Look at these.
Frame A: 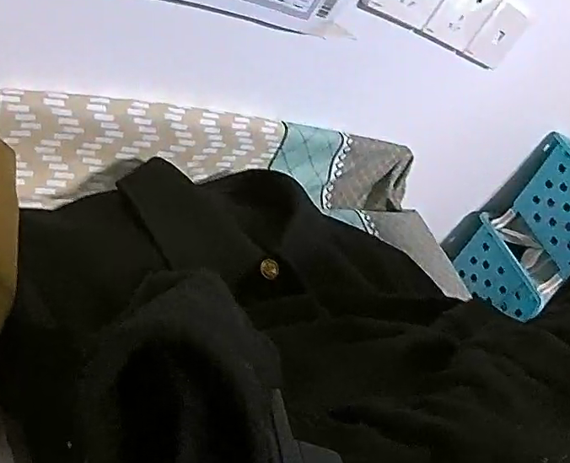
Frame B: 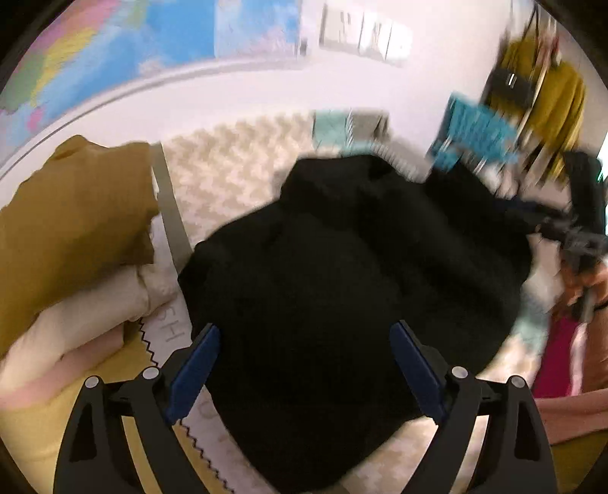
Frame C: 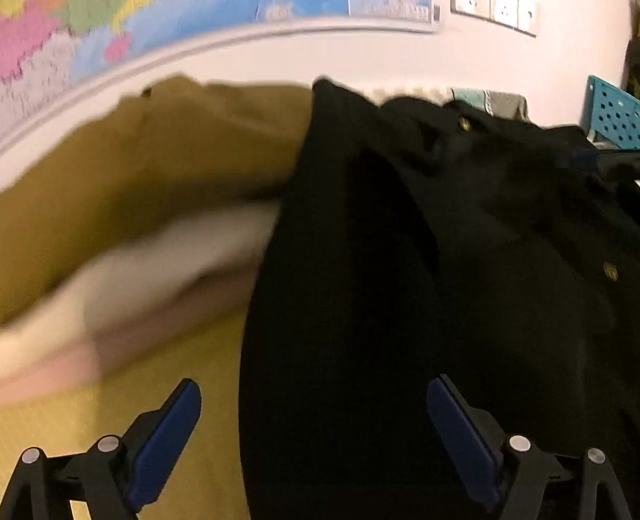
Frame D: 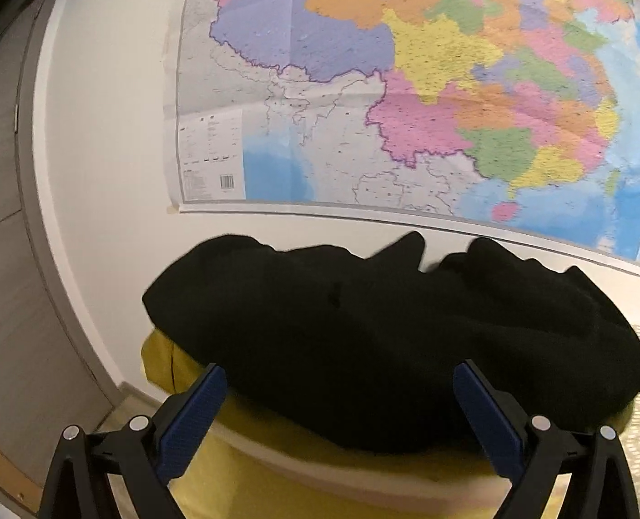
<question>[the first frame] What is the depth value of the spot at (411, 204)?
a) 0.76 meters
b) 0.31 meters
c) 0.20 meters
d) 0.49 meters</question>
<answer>a</answer>
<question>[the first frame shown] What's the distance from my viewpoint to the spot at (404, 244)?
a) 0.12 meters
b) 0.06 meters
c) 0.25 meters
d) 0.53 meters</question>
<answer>d</answer>
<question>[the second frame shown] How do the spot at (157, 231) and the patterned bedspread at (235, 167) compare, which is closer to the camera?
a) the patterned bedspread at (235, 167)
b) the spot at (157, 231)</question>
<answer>b</answer>
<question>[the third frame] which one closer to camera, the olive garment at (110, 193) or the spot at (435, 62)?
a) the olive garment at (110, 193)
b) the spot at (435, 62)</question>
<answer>a</answer>
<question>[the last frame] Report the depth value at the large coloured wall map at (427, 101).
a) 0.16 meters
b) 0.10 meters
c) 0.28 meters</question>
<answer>c</answer>
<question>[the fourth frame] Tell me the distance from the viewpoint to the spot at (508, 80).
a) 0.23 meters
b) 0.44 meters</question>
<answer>a</answer>
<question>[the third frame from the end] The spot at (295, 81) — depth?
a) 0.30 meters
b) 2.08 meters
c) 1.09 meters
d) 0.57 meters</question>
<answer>a</answer>
